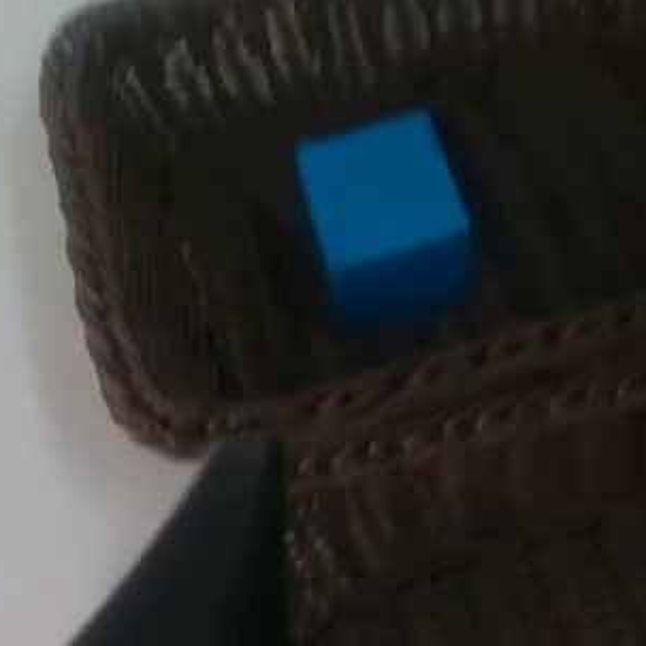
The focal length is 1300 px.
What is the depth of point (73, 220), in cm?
44.2
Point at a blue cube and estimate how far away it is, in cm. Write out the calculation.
Location: (389, 218)
Endpoints: (366, 127), (413, 313)
Size in pixels = √((413 − 366)² + (313 − 127)²) = 192 px
True size ≈ 7.0 cm
Distance from the camera = focal length × true size ÷ size in pixels = 1300 × 7.0 ÷ 192 = 47.4 cm
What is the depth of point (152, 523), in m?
0.451
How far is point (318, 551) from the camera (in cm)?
41.6
